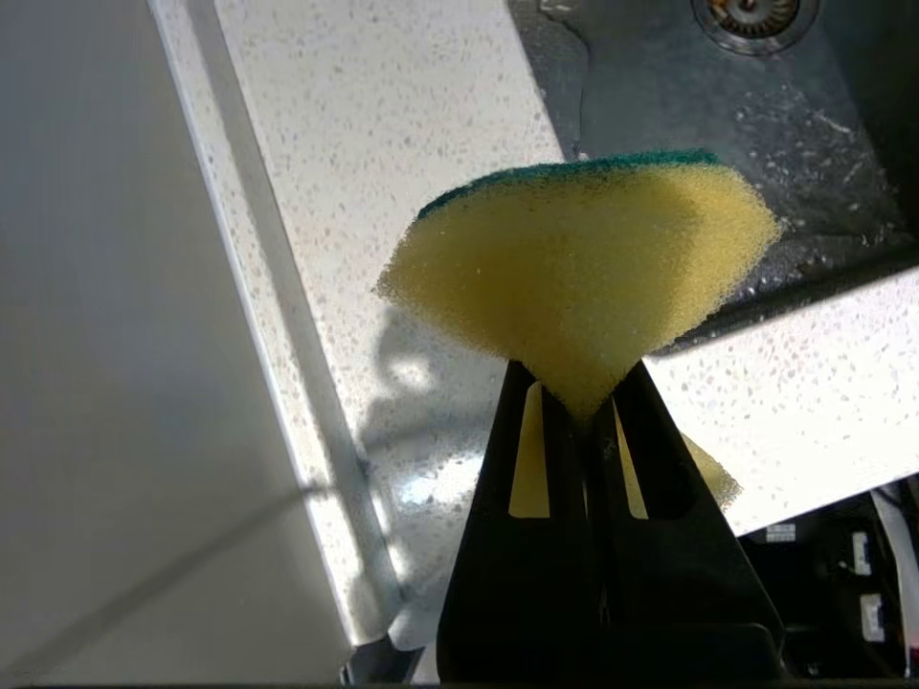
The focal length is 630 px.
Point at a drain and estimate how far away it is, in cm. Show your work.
Pixel: (764, 36)
Endpoints: (702, 27), (809, 27)
Apparent size = 809 - 702 = 107 px
True size ≈ 9.4 cm
Depth = focal length · true size / apparent size = 630 · 9.4 / 107 = 55.3 cm
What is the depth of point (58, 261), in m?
0.173
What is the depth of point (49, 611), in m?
0.132
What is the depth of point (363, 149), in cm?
32.1
